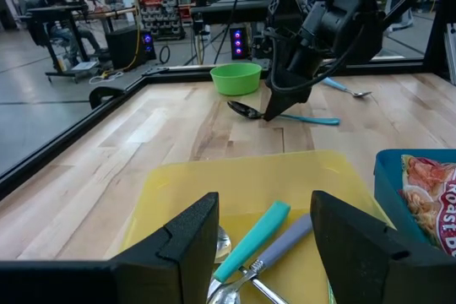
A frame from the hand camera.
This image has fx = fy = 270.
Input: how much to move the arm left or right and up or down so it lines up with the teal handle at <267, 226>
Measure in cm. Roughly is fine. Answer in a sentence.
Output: The lateral and vertical move bringing the gripper in line with the teal handle at <267, 226> is 1 cm to the right and 9 cm down.
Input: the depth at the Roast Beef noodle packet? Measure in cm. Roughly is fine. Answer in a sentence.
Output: The camera is separated from the Roast Beef noodle packet by 18 cm.
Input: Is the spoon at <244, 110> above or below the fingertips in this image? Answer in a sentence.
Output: In the image, the spoon at <244, 110> is above the fingertips.
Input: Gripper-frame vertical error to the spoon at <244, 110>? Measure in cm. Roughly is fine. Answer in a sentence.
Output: In the tool frame, the vertical correction needed to align with the spoon at <244, 110> is 4 cm down.
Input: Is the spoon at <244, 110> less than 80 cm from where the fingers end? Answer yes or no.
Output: yes
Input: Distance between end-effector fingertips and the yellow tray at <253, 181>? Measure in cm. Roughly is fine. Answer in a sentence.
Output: The straight-line distance between the gripper tips and the yellow tray is 16 cm.
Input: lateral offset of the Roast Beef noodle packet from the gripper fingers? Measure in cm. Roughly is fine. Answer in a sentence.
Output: Measured left/right from the fingertips, the Roast Beef noodle packet sits 13 cm to the right.
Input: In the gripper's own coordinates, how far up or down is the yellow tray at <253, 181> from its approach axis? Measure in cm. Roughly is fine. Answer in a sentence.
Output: The up/down move of the end effector in its own frame that lines it up with the yellow tray at <253, 181> is 6 cm down.
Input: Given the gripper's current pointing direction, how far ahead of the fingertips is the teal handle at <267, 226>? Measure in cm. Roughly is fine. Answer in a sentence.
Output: The forward offset of the teal handle at <267, 226> from the gripper's fingertips along the gripper's axis is 12 cm.
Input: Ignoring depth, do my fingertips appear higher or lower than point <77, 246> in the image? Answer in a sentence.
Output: The fingertips are higher in the image.
